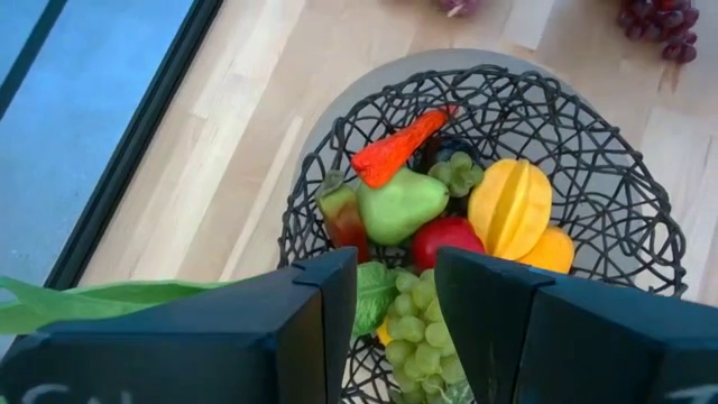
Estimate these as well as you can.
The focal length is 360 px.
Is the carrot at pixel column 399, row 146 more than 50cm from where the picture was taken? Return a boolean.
false
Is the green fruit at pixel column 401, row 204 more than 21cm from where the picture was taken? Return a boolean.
true
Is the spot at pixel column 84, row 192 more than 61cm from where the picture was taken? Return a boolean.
true
